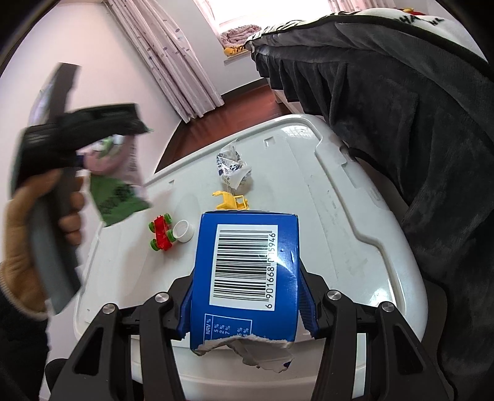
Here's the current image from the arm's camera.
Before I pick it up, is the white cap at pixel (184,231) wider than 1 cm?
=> Yes.
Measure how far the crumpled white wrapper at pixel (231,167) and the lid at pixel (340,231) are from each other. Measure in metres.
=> 0.180 m.
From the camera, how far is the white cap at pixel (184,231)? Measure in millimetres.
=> 272 mm.
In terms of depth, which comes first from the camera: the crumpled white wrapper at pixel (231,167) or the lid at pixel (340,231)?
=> The lid.
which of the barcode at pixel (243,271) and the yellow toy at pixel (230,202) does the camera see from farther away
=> The yellow toy.
